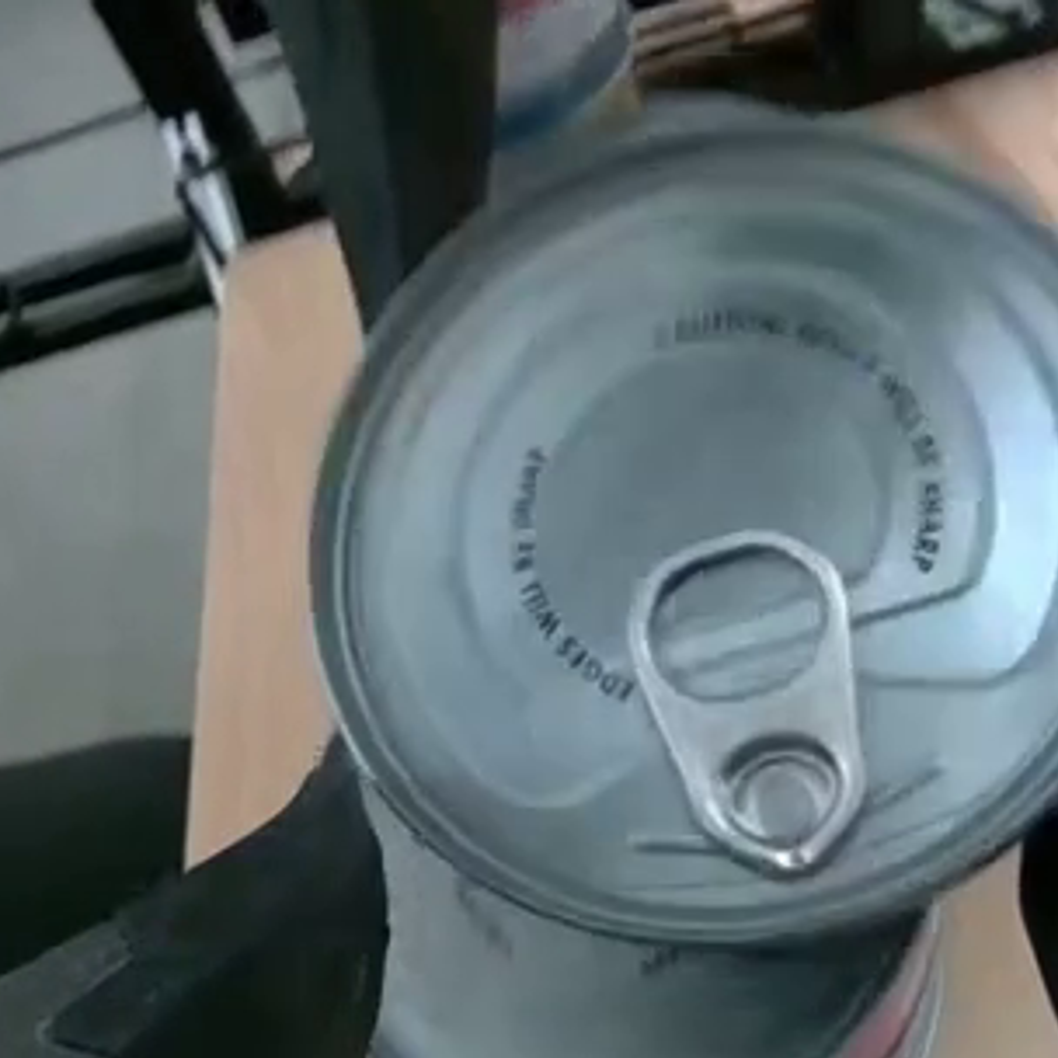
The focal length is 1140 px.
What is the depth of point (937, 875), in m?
0.094
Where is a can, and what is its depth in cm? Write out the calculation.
Location: (743, 506)
Edge pixels: (564, 921), (917, 153)
Apparent size = √((917 - 564)² + (921 - 153)²) = 845 px
Real size ≈ 7.4 cm
Depth = focal length × real size / apparent size = 1140 × 7.4 / 845 = 10.0 cm
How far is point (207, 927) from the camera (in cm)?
7.3
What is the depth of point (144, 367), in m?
1.788
